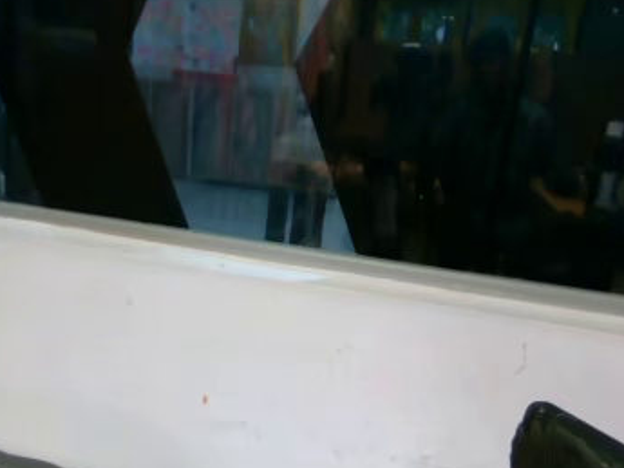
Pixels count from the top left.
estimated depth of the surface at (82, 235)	72.6 cm
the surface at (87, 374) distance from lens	77.1 cm
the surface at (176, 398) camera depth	75.9 cm
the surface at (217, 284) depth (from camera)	70.7 cm
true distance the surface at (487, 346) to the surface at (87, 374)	51.0 cm
